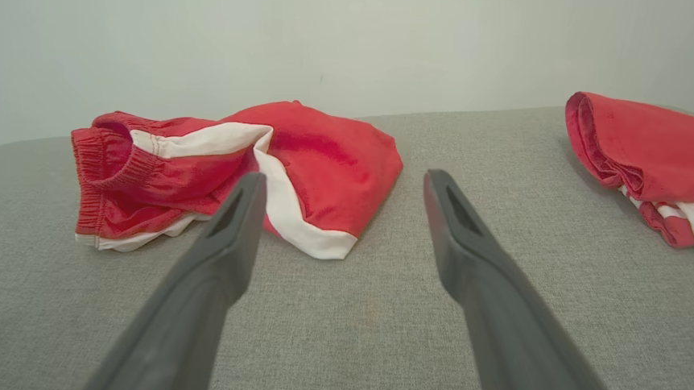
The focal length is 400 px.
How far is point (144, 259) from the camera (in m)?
0.285
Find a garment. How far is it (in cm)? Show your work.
Location: (159, 168)
Opposite edges: (77, 171), (393, 183)
Size in the image = sqrt((393 - 77)**2 + (183 - 171)**2) = 316 px
Physical size ~ 22.9 cm
Depth = focal length * physical size / size in the image = 400 * 22.9 / 316 = 29.0 cm
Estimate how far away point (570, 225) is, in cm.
27.8
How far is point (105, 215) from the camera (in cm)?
27.8
